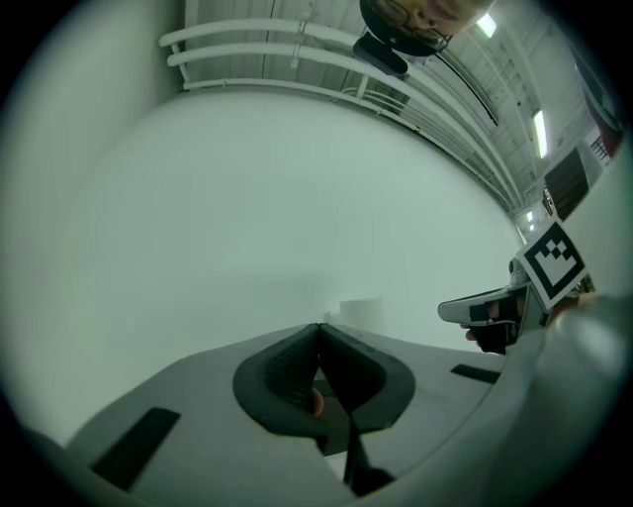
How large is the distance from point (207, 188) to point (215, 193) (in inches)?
1.22

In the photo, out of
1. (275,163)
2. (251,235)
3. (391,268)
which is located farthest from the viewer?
(275,163)

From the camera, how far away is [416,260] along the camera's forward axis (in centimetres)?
35.6

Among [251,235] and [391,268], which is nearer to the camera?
[251,235]

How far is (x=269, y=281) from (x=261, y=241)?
0.081 meters

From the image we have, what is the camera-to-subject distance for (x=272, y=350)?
2.63 inches

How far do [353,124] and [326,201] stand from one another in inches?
29.32

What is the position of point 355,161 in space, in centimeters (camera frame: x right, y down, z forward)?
(13.8, -32.7, 48.8)

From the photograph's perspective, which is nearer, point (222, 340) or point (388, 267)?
point (222, 340)

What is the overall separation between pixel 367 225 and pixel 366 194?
0.383 feet

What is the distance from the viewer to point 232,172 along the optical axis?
0.331 m

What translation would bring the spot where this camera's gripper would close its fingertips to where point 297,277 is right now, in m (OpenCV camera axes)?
(-0.044, -0.007, 0.152)

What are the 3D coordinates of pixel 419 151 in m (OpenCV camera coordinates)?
(0.769, -0.759, 0.867)

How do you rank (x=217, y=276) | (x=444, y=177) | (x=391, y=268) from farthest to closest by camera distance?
(x=444, y=177), (x=391, y=268), (x=217, y=276)

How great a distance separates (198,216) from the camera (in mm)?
261

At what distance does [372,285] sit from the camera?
292 millimetres

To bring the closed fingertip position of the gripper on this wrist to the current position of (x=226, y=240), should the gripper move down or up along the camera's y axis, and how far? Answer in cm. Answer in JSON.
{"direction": "up", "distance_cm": 7.5}

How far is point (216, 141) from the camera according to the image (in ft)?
1.240

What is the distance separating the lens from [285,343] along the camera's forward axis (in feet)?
0.246

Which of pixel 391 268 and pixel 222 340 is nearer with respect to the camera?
pixel 222 340

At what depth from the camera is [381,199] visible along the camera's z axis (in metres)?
0.423

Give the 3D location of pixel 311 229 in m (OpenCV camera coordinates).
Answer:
(-0.014, -0.047, 0.313)

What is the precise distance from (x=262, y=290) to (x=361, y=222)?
27.2 centimetres

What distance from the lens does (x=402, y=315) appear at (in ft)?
0.916

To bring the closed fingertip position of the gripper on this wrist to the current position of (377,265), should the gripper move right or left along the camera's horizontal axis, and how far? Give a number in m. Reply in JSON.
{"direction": "right", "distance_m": 0.124}

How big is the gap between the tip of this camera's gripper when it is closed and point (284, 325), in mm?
144

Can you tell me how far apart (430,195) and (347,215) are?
1.674ft
